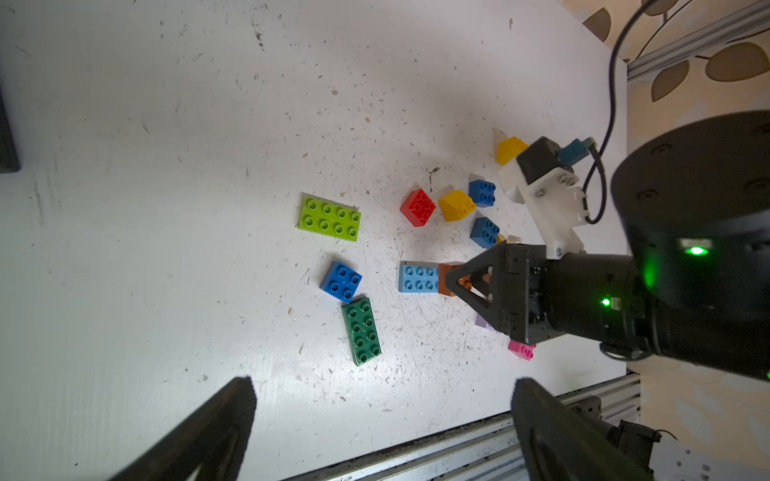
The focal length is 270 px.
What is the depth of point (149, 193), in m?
0.220
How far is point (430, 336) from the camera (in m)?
0.354
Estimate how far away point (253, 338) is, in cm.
25.4
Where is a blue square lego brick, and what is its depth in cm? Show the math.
Pixel: (341, 283)
Edges: (327, 273), (355, 290)
Span in the image = sqrt((355 - 327)^2 + (290 - 273)^2) = 33 px
Physical span: about 3.5 cm
Depth = focal length * physical span / span in the image = 270 * 3.5 / 33 = 28.6 cm
